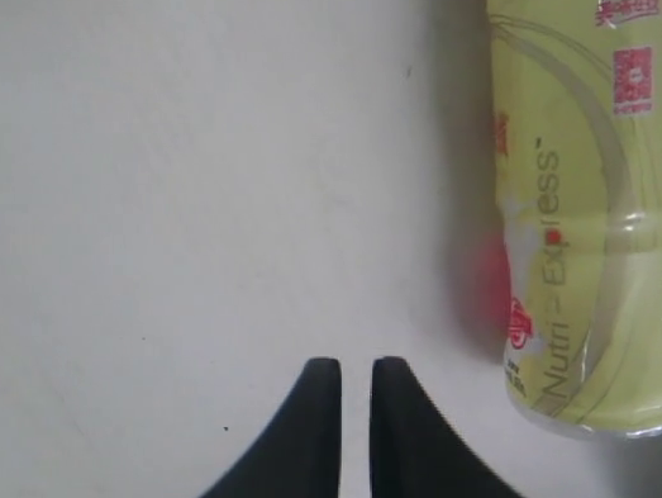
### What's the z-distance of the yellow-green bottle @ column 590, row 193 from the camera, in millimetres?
~191 millimetres

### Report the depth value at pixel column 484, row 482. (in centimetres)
~7.6 centimetres

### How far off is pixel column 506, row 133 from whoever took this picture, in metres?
~0.210 metres

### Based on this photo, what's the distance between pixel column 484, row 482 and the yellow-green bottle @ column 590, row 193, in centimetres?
~13.8 centimetres

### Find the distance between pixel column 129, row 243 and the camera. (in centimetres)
~21.1 centimetres

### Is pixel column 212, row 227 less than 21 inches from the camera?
yes

